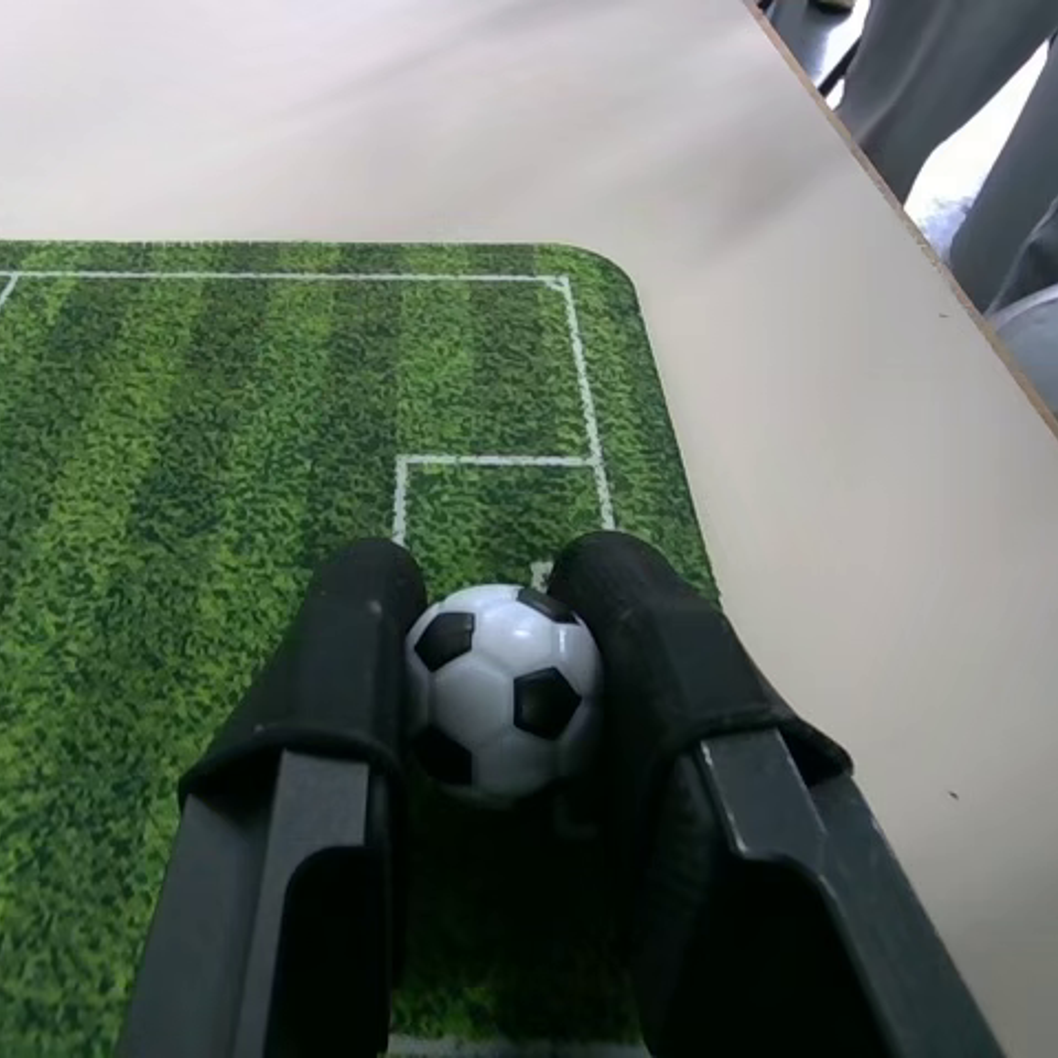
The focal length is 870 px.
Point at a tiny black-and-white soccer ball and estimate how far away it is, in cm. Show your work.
Position in the image: (499, 691)
Opposite edges: (499, 584), (512, 802)
Size in the image = sqrt((512 - 499)^2 + (802 - 584)^2) = 218 px
Physical size ≈ 2.1 cm
Distance = focal length * physical size / size in the image = 870 * 2.1 / 218 = 8.4 cm
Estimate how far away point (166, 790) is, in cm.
9.6
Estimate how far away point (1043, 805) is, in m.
0.10
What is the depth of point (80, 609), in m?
0.11
